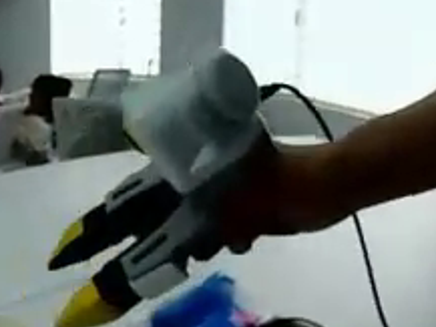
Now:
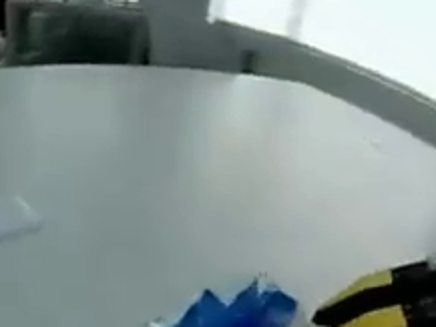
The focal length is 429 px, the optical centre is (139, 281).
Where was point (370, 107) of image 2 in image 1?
hidden
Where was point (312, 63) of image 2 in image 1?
[317, 113]
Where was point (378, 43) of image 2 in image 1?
[371, 85]
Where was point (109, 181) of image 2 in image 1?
hidden
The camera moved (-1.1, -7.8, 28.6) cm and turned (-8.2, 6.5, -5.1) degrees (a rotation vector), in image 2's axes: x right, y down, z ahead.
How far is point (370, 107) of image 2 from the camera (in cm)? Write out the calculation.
Match in image 1: hidden, so can't triangulate
Depth by eye ≈ 178.5 cm
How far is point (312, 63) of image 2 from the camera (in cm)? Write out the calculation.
Match in image 1: (317, 113)
Lens distortion: too large to triangulate
Depth by eye ≈ 195.8 cm
